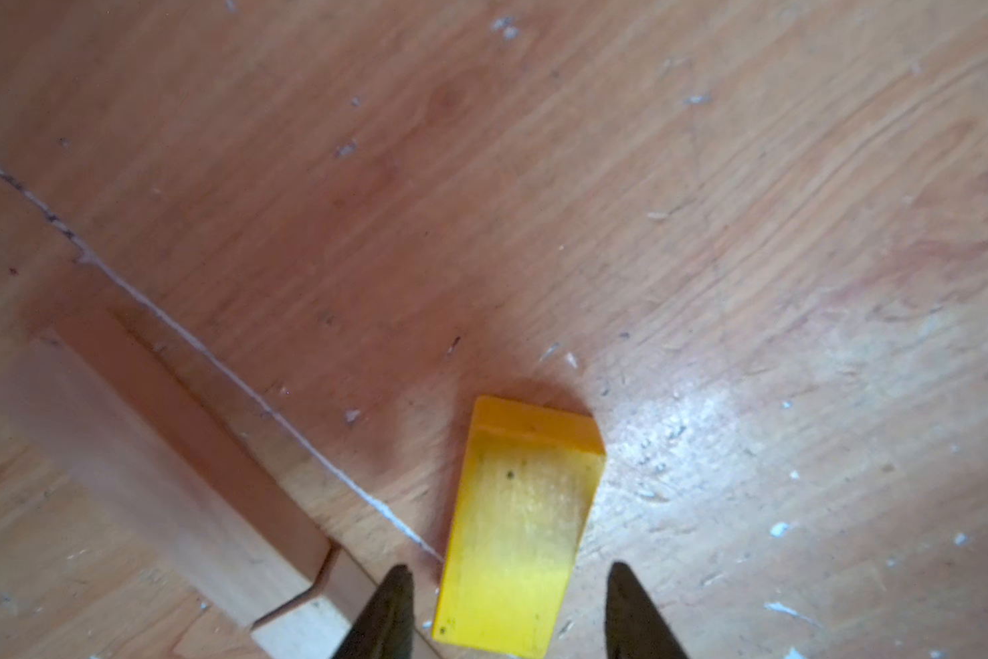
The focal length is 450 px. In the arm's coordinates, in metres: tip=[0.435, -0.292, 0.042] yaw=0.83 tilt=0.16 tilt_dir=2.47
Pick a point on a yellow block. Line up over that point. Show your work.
Yellow block: at (520, 529)
Where the gripper would land: (508, 559)
Error right in the picture: about 0.002 m
Error up in the picture: about 0.008 m
Picture right, in the arm's axes = (cos(yaw), sin(yaw)) = (cos(0.83), sin(0.83)) = (0.675, 0.738)
Picture up, in the arm's axes = (-sin(yaw), cos(yaw)) = (-0.738, 0.675)
Move = error right * picture right + error up * picture up = 0.002 * (0.675, 0.738) + 0.008 * (-0.738, 0.675) = (-0.005, 0.007) m
New position = tip + move = (0.435, -0.292) + (-0.005, 0.007) = (0.430, -0.285) m
Length of the move = sqrt((-0.005)^2 + 0.007^2) = 0.009 m
Already lined up (within 0.02 m)? 0.009 < 0.02, so yes
